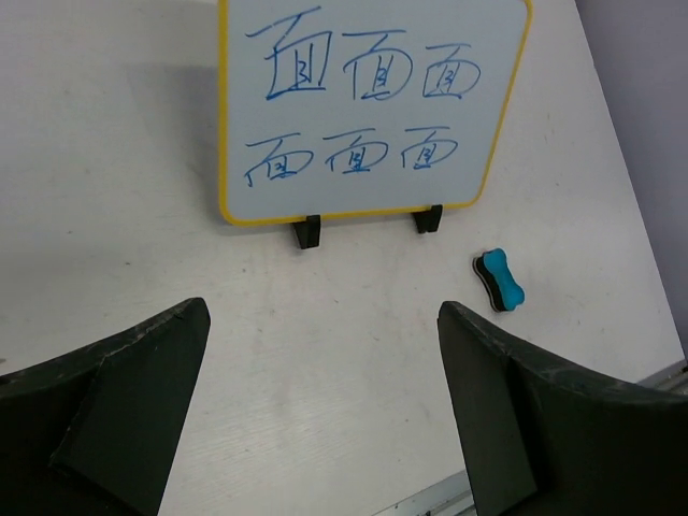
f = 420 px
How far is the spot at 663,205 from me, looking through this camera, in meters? Estimated at 0.690 meters.
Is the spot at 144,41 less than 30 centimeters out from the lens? no
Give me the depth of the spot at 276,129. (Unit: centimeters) The spot at 276,129 sits about 33.7 centimeters away.
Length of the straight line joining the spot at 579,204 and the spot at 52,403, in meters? Best guess: 0.690 meters.
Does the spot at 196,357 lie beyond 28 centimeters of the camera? no
